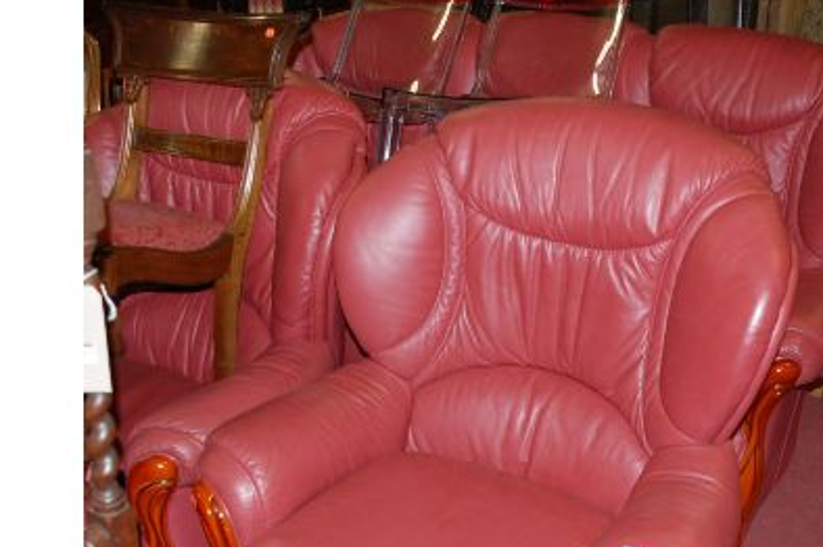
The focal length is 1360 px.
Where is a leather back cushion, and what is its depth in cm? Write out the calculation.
Location: (567, 284)
Edge pixels: (337, 272), (788, 301)
Size in pixels = √((788 − 337)² + (301 − 272)²) = 452 px
Actual size ≈ 74.3 cm
Distance from the camera = focal length × actual size / size in pixels = 1360 × 74.3 / 452 = 223.6 cm
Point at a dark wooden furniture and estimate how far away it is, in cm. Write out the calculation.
Location: (193, 63)
Edge pixels: (201, 13), (218, 372)
Size in pixels = √((218 − 201)² + (372 − 13)²) = 359 px
Actual size ≈ 66.3 cm
Distance from the camera = focal length × actual size / size in pixels = 1360 × 66.3 / 359 = 251.2 cm
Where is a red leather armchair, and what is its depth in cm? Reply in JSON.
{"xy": [266, 312], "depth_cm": 254.2}
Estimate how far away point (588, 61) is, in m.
3.345
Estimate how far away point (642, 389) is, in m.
2.178
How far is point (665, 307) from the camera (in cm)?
213.7
